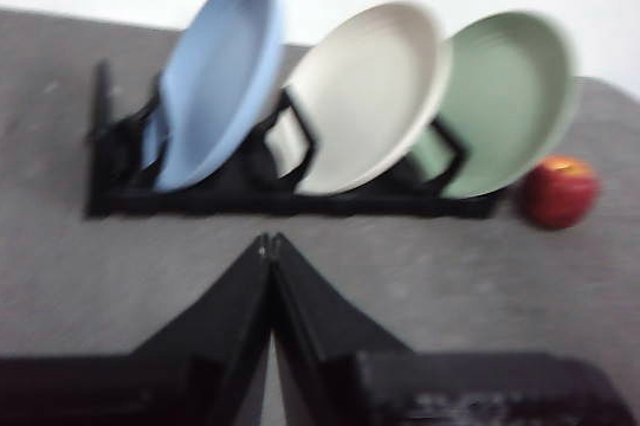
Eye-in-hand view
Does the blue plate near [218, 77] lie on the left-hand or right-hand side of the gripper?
Left.
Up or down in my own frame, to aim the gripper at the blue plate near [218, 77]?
Down.
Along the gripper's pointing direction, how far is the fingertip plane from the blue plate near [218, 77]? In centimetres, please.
35 cm.
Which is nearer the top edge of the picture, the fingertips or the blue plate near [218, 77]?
The blue plate near [218, 77].
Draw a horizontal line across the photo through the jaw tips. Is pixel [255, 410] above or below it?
Below.
